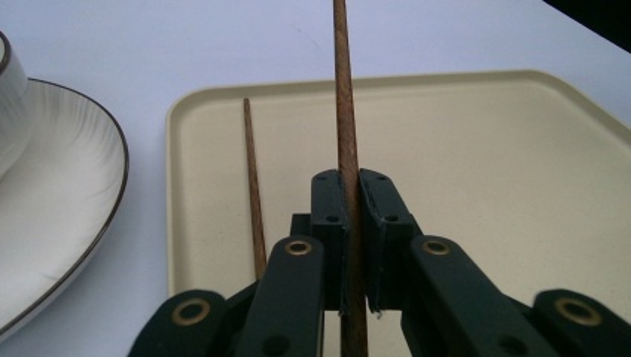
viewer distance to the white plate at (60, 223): 6 in
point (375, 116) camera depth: 10 in
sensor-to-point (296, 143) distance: 9 in
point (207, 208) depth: 7 in
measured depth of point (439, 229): 8 in
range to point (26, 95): 6 in
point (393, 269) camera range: 3 in
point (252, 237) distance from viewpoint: 7 in
